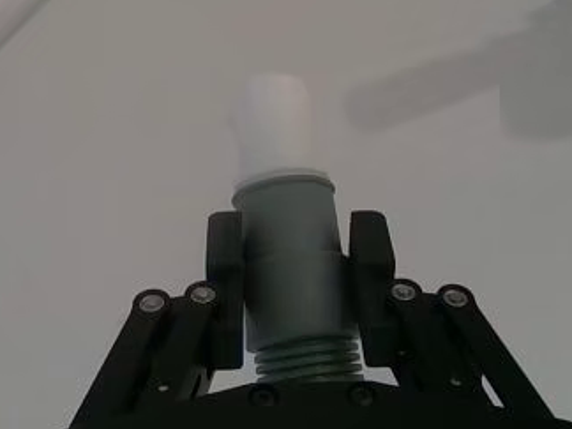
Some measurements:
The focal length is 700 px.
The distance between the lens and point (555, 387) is 10.9 inches.
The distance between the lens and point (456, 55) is 14.5 inches.
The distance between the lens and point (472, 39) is 14.7 inches.
